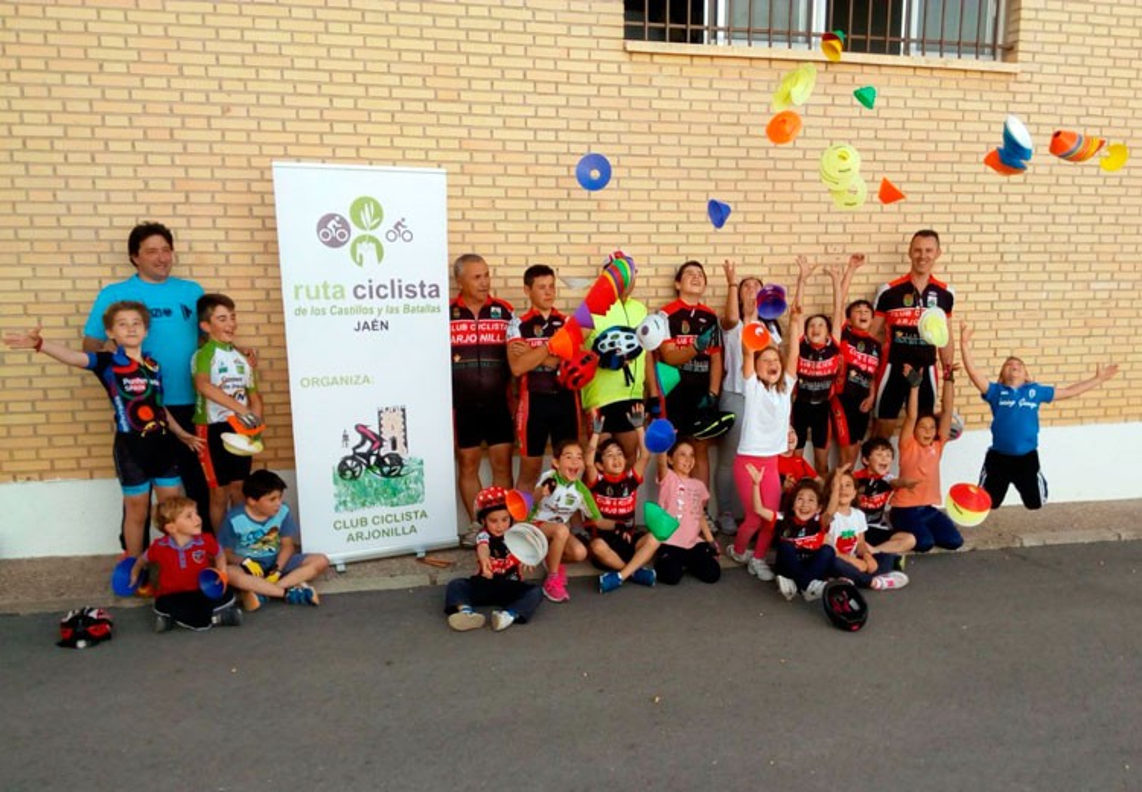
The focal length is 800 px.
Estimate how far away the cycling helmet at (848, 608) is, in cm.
489.1
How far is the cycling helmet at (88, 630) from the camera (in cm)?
458.2
